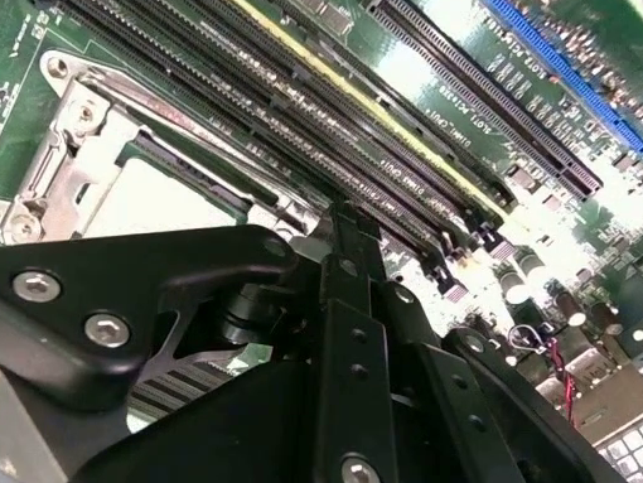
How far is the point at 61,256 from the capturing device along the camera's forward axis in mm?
80

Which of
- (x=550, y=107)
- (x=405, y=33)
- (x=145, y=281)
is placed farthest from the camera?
(x=550, y=107)

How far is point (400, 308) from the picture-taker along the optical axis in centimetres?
12.1

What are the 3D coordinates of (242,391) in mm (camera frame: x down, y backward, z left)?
(24, -78, 12)

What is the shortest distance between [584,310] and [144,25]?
0.572 ft

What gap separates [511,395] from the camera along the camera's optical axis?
10.6 centimetres

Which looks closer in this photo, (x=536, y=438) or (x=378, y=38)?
(x=536, y=438)

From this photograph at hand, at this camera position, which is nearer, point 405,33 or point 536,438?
point 536,438

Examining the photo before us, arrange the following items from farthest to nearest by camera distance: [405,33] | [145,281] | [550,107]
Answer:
[550,107] > [405,33] > [145,281]

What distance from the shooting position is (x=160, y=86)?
141mm

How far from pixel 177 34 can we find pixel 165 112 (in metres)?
0.022

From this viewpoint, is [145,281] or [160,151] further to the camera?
[160,151]

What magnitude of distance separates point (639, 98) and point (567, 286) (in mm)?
93

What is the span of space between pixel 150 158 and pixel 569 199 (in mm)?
133

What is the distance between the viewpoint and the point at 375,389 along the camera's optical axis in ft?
0.268

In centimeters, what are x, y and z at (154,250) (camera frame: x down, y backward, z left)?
(0.2, -9.3, 3.1)

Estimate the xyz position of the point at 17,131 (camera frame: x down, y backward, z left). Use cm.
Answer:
(-3.3, -14.7, 9.1)

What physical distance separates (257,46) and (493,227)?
0.087m

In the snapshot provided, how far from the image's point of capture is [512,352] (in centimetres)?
18.8

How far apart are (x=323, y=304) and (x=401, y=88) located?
75 mm

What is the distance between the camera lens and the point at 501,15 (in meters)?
0.136

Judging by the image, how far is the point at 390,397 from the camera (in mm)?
82

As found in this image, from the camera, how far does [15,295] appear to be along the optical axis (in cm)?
6.9
